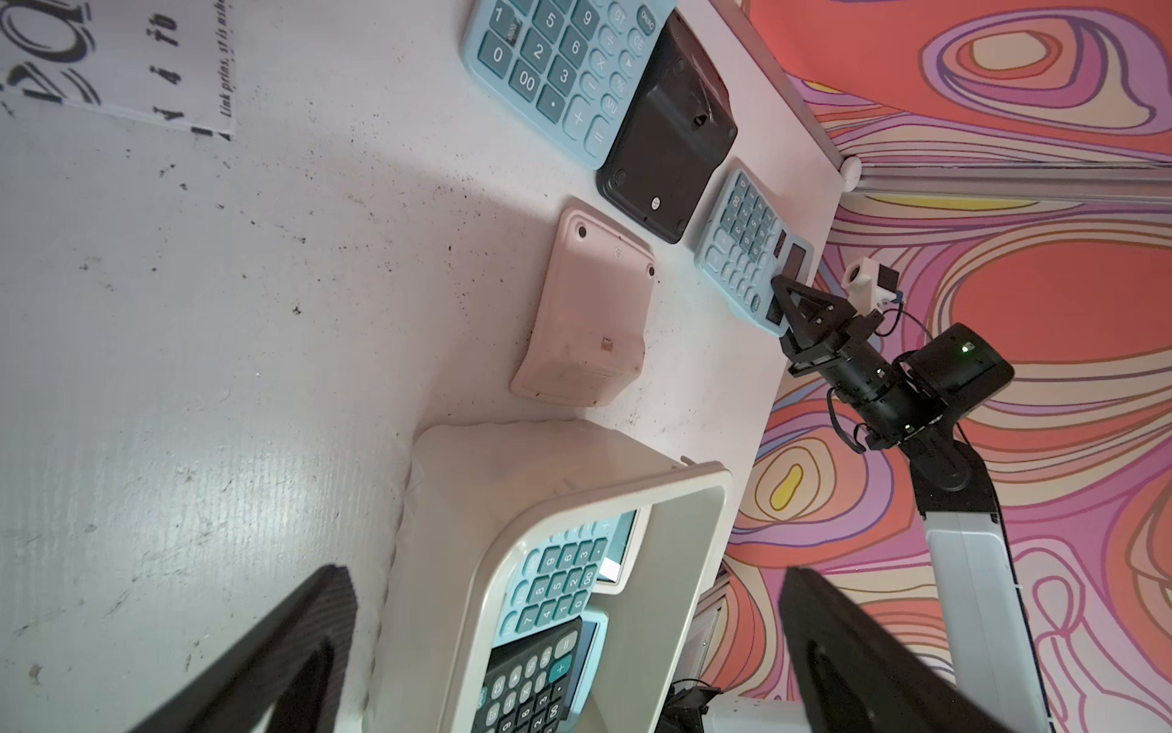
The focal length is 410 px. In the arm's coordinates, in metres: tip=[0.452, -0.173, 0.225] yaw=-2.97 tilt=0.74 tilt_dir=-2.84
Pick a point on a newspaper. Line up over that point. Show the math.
Newspaper: at (127, 57)
Going straight down, the gripper lands at: (347, 348)
Gap right in the picture ≈ -0.052 m
Gap up in the picture ≈ 0.119 m
Picture right, in the arm's axes = (cos(yaw), sin(yaw)) = (cos(-2.97), sin(-2.97)) = (-0.985, -0.171)
Picture up, in the arm's axes = (-sin(yaw), cos(yaw)) = (0.171, -0.985)
Move = gap right × picture right + gap up × picture up = -0.052 × (-0.985, -0.171) + 0.119 × (0.171, -0.985) = (0.072, -0.108) m
New position = tip + move = (0.452, -0.173) + (0.072, -0.108) = (0.524, -0.281) m
Length of the move = √(0.072² + (-0.108)²) = 0.130 m
Lined up already (within 0.02 m)? 0.130 ≥ 0.02, so no
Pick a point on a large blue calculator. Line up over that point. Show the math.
Large blue calculator: at (565, 69)
Going straight down, the gripper lands at: (347, 348)
Gap right in the picture ≈ 0.149 m
Gap up in the picture ≈ 0.146 m
Picture right, in the arm's axes = (cos(yaw), sin(yaw)) = (cos(-2.97), sin(-2.97)) = (-0.985, -0.171)
Picture up, in the arm's axes = (-sin(yaw), cos(yaw)) = (0.171, -0.985)
Move = gap right × picture right + gap up × picture up = 0.149 × (-0.985, -0.171) + 0.146 × (0.171, -0.985) = (-0.122, -0.169) m
New position = tip + move = (0.452, -0.173) + (-0.122, -0.169) = (0.330, -0.342) m
Length of the move = √((-0.122)² + (-0.169)²) = 0.208 m
Lined up already (within 0.02 m)? 0.208 ≥ 0.02, so no
